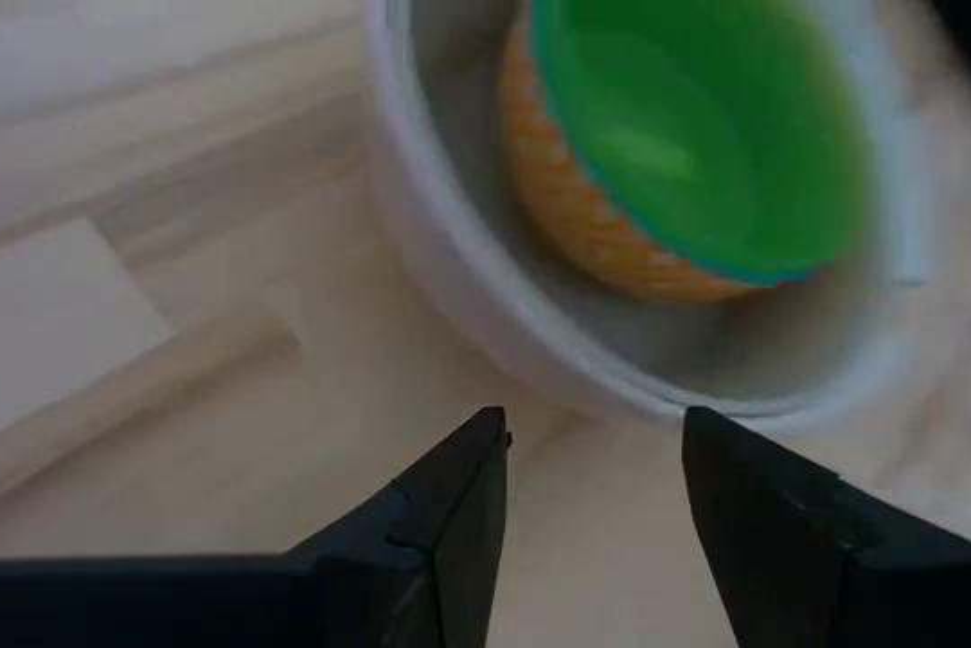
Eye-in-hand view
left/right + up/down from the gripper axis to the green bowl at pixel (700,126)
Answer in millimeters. right by 46, up by 52
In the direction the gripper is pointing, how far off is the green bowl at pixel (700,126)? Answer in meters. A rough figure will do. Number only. 0.14
